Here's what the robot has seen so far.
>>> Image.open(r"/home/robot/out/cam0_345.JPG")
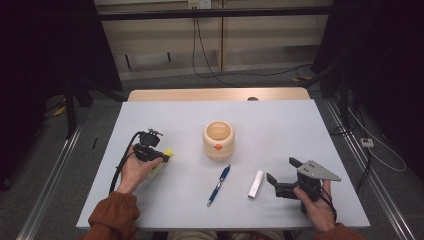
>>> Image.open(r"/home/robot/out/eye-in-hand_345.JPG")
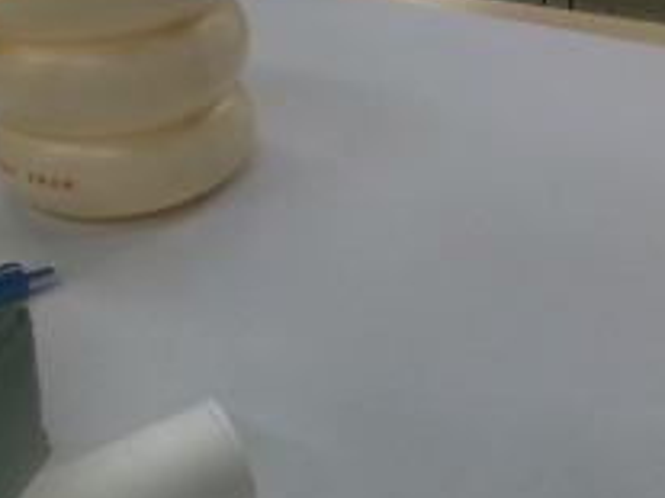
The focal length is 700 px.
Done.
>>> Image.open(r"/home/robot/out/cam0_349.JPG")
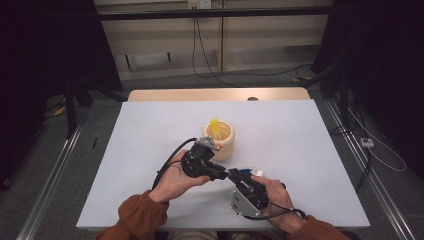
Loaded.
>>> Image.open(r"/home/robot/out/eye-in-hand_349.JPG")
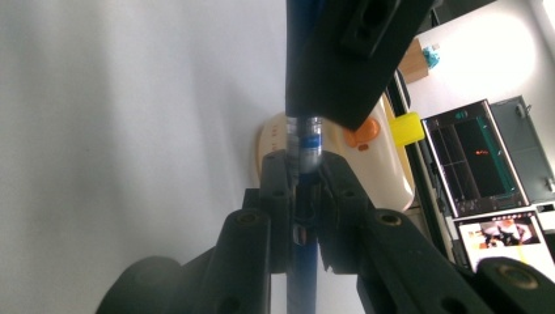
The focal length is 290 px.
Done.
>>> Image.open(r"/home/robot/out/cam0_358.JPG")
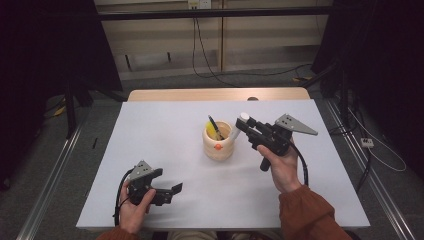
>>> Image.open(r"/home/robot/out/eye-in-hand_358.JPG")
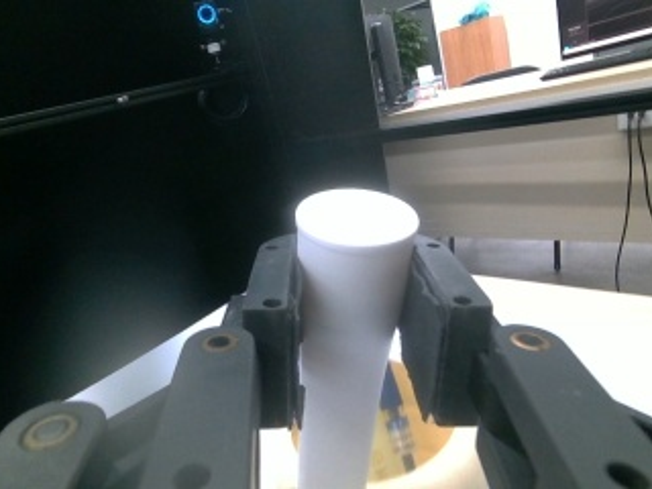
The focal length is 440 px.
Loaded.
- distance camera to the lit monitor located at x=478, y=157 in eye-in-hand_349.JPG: 152.6 cm.
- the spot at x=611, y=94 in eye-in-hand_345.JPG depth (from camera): 33.1 cm.
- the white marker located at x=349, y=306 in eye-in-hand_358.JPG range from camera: 9.3 cm.
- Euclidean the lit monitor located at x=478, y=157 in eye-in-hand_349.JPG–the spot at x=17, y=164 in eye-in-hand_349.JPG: 185.2 cm.
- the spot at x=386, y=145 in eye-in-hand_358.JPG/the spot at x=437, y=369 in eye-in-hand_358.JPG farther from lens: The spot at x=386, y=145 in eye-in-hand_358.JPG.
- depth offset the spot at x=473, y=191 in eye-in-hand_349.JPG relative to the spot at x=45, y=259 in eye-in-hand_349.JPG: 145.9 cm.
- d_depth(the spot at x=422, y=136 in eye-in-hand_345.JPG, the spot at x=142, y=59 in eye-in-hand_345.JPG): 8.1 cm.
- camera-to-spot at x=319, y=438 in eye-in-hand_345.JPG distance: 16.9 cm.
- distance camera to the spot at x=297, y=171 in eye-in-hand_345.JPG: 27.6 cm.
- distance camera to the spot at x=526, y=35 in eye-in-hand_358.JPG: 346.7 cm.
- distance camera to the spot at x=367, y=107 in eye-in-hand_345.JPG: 32.3 cm.
